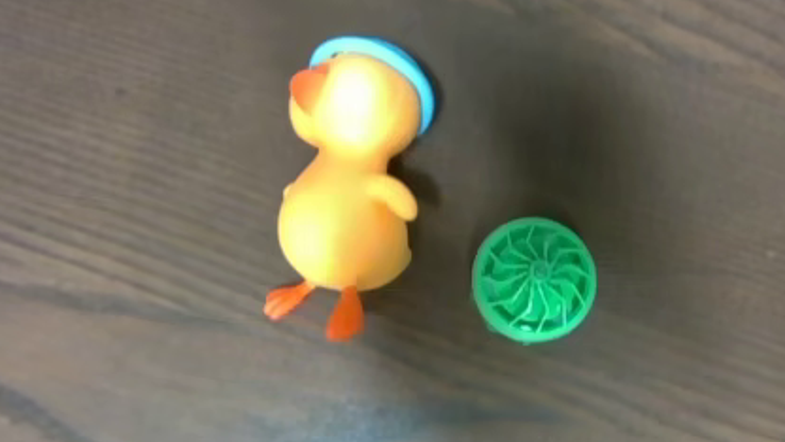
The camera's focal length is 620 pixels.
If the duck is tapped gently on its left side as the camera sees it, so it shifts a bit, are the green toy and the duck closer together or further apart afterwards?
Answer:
closer together
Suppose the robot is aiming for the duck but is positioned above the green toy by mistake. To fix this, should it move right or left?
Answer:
left
